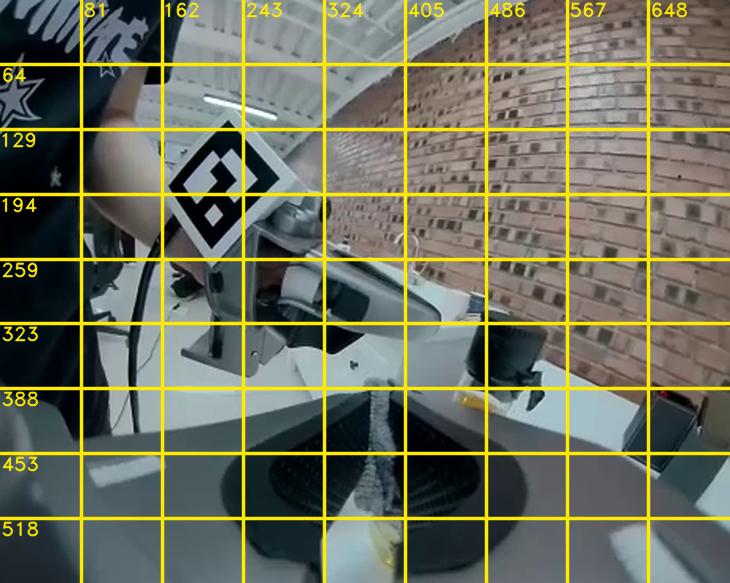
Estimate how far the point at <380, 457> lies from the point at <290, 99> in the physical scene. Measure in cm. 446.4
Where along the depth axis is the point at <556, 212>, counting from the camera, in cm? 62.3
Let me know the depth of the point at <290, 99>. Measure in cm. 305.1
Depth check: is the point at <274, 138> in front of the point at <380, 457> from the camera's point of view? nope
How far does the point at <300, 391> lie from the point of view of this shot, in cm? 116.4
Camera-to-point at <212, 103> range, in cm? 287.1
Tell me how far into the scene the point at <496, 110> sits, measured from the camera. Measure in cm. 78.2
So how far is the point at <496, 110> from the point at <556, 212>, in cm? 56.4
